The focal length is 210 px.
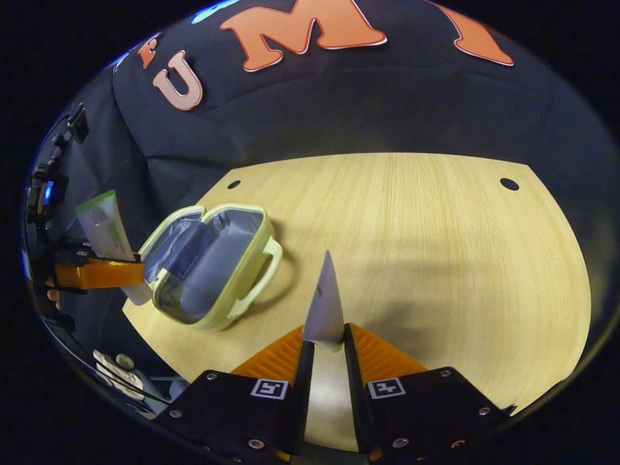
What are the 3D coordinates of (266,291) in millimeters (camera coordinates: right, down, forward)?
(-78, 118, 349)

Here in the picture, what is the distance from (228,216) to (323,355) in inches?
15.31

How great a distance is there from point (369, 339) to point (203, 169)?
0.958 meters

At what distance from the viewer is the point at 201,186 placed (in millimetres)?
870

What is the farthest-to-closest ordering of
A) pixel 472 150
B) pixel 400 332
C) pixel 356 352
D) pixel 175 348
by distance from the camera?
pixel 472 150 → pixel 175 348 → pixel 400 332 → pixel 356 352

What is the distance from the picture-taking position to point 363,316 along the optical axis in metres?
0.266

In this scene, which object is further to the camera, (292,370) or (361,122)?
(361,122)

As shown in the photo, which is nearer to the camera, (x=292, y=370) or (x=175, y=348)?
(x=292, y=370)

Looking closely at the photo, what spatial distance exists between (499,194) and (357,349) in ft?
1.626

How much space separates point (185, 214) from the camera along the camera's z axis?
549mm

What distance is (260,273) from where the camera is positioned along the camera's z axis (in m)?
0.370

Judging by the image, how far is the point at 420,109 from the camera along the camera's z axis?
0.373 m

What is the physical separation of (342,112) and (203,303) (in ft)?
1.991

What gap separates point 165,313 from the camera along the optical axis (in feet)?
0.953

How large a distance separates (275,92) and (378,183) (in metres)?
0.400

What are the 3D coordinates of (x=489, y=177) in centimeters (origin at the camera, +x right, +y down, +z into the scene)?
(44.8, -16.5, 36.1)

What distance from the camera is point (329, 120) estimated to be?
1.638ft

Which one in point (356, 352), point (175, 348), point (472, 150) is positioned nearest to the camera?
point (356, 352)

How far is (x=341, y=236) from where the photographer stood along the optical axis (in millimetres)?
390

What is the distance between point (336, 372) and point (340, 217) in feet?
1.066

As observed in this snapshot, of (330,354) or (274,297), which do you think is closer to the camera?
(330,354)

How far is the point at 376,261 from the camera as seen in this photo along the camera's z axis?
326 mm

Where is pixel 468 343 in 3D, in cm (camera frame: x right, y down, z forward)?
(21.2, 17.0, 17.9)
